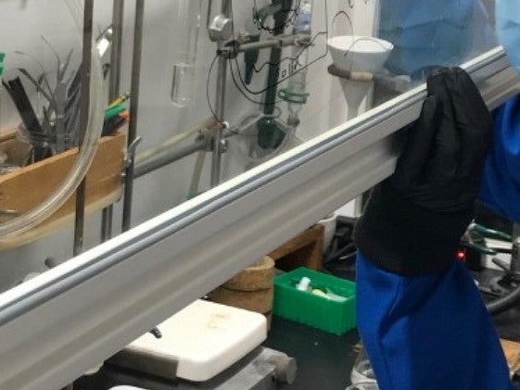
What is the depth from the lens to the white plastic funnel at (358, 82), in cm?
132.5
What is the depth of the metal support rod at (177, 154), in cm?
110.8
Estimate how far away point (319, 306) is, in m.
2.092
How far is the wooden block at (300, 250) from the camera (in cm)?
223.0
